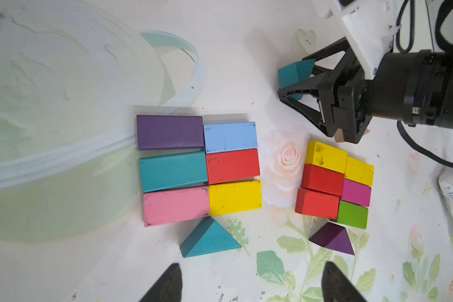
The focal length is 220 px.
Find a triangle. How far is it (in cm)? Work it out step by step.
Position in the image: (330, 237)
Opposite edges: (330, 249), (339, 225)
Size in pixels = √((339 - 330)² + (249 - 225)²) = 26 px
True size ≈ 3.2 cm
Distance = focal length × true size / size in pixels = 220 × 3.2 / 26 = 27.1 cm
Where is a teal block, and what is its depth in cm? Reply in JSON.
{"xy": [209, 239], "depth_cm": 21.0}
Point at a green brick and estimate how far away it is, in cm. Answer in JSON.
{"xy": [352, 213], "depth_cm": 31.5}
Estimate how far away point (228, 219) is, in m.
0.248
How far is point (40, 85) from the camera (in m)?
0.183
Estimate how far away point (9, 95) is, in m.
0.174
